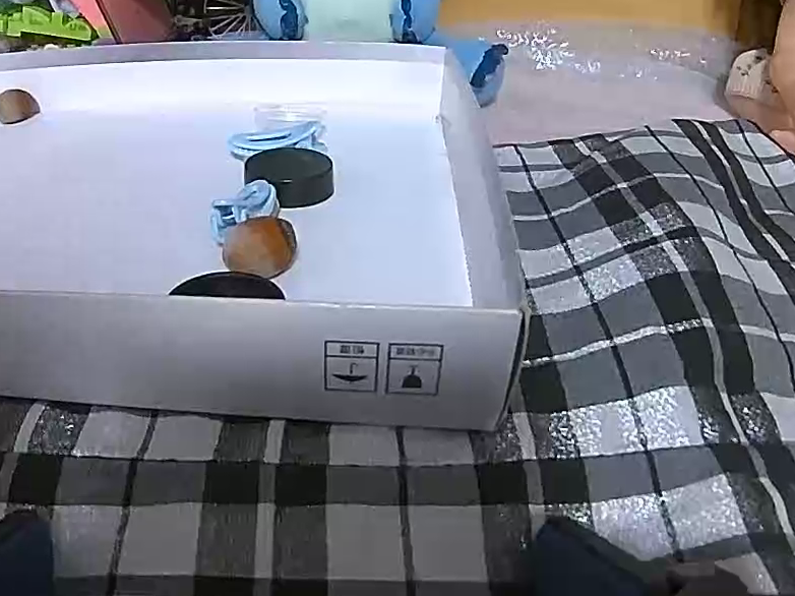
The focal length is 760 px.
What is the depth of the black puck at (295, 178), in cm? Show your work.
True span ≈ 3.2 cm
Endpoints: (245, 178), (333, 178)
Apparent span = 333 - 245 = 88 px
Distance = focal length × true span / apparent span = 760 × 3.2 / 88 = 27.6 cm
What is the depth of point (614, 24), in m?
0.421
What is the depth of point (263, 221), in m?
0.224
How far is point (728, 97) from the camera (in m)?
0.380
